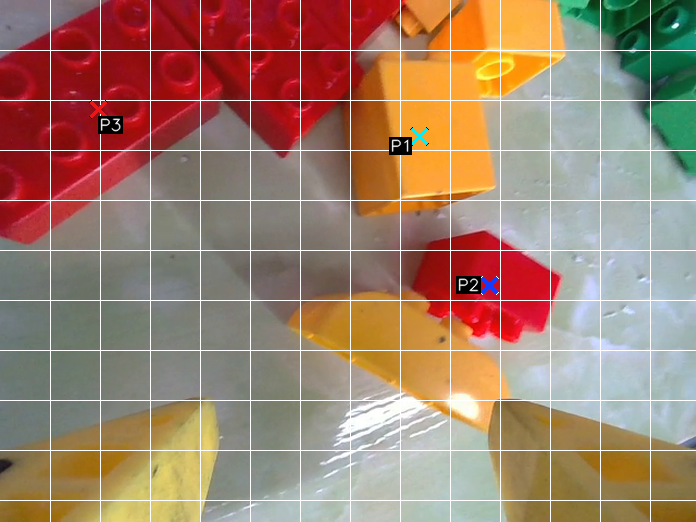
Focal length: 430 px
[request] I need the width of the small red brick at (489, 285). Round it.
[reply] roughly 3 cm
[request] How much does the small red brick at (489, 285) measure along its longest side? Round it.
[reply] roughly 4 cm
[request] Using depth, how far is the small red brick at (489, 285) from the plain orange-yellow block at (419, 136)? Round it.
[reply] roughly 5 cm
